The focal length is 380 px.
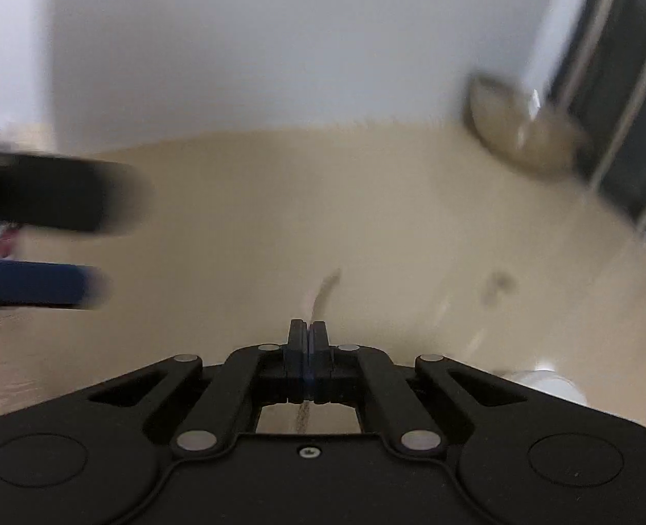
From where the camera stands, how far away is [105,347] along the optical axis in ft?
0.57

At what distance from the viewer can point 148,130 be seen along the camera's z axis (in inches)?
13.17

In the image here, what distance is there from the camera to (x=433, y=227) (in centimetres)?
31.0

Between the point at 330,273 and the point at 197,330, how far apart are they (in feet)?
0.30

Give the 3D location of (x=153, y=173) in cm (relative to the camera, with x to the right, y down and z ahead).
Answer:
(-13.8, -7.1, 28.2)

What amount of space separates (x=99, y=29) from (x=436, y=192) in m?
0.34

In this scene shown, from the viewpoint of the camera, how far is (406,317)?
233 mm

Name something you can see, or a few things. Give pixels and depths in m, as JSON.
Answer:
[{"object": "shoelace", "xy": [322, 291], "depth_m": 0.234}]

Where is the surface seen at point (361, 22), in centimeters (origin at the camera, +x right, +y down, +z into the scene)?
(4.8, -28.4, 38.8)

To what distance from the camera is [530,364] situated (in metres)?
0.23

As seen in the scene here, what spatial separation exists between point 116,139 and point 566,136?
608 mm

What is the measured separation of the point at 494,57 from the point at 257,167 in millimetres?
539

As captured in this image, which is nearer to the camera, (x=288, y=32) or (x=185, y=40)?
(x=185, y=40)

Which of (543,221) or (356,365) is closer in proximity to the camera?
(356,365)

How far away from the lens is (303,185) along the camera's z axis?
0.31 metres

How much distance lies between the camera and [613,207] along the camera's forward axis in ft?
1.56

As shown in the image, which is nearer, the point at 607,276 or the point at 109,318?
the point at 109,318

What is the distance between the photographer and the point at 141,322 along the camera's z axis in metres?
0.19
